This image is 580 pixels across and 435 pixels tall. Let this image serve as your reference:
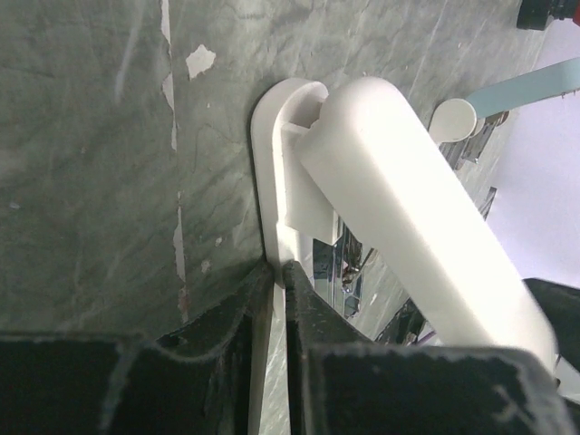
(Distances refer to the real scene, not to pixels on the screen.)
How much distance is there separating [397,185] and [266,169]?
0.131ft

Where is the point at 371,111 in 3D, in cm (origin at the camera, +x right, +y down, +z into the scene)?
(2.0, -2.6, 9.4)

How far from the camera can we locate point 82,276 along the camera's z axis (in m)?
0.09

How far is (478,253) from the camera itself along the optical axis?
0.10 m

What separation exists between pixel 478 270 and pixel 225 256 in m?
0.07

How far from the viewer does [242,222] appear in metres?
0.13

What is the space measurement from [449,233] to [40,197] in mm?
93

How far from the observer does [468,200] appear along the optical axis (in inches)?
4.23

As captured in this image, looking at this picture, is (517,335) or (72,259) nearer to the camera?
(72,259)

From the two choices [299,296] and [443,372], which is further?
[299,296]

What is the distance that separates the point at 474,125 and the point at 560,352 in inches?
5.70

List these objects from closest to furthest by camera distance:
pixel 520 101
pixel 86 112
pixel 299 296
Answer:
1. pixel 86 112
2. pixel 299 296
3. pixel 520 101

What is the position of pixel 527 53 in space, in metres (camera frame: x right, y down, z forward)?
(0.268, -0.184, 0.437)

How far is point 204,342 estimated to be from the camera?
7.1 centimetres

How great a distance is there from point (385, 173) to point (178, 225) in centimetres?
5.6

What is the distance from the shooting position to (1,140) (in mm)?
66

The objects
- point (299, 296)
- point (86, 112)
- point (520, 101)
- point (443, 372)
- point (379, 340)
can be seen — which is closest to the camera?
point (443, 372)

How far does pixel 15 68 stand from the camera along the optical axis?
0.208ft

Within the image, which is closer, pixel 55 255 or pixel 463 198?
pixel 55 255

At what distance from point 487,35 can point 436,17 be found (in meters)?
0.11

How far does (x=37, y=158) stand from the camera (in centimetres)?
7.1

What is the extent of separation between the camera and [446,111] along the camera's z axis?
9.41 inches

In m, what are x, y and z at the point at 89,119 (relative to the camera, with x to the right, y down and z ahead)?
(-0.039, -0.019, 0.076)
